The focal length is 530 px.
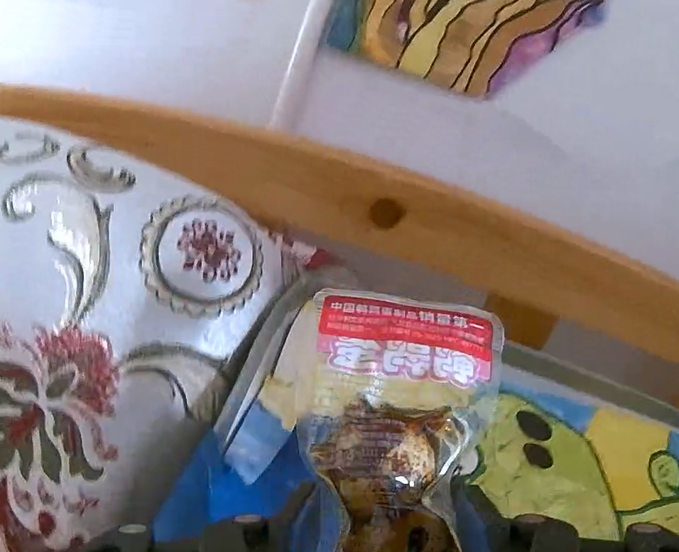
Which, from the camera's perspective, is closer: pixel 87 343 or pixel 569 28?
pixel 87 343

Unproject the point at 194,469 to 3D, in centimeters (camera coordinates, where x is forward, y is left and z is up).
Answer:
(17.7, 5.4, -6.8)

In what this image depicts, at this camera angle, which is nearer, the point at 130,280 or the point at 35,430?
the point at 35,430

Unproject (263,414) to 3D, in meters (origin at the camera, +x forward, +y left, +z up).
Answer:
(0.238, 0.036, -0.064)

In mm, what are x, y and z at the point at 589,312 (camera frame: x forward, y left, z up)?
(324, -167, -20)

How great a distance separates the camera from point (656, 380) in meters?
0.329

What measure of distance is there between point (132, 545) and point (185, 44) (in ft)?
1.235

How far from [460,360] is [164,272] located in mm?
138

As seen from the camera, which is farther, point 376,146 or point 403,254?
point 376,146

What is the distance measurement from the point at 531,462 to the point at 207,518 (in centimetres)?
18.7

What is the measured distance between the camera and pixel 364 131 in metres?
0.376

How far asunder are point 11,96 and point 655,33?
480 mm

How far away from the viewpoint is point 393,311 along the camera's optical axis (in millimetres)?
169

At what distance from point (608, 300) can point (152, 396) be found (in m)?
0.284

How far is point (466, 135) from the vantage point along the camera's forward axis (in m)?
0.368

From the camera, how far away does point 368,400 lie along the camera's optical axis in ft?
0.502

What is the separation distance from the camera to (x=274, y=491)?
0.209 meters

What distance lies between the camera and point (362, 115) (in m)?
0.372

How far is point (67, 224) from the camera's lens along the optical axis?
20.9cm

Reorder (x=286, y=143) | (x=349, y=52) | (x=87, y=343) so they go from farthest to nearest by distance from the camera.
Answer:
(x=349, y=52)
(x=286, y=143)
(x=87, y=343)

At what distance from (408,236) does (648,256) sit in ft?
0.682

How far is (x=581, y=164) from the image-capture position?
36.0cm

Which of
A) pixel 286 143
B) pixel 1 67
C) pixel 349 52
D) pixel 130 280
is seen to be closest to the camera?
pixel 130 280
